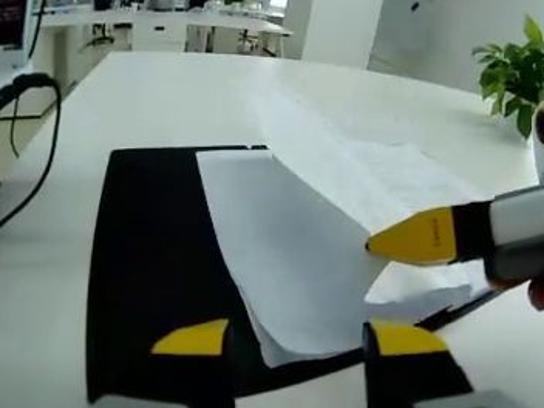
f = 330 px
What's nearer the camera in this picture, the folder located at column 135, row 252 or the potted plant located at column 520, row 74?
the folder
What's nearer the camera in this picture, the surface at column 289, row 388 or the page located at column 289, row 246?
the surface at column 289, row 388
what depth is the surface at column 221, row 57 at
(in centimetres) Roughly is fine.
94 cm
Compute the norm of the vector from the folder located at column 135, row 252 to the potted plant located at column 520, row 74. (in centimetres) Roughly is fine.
102 cm
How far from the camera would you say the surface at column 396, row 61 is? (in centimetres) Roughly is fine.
315 cm
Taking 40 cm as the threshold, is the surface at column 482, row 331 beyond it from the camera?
no
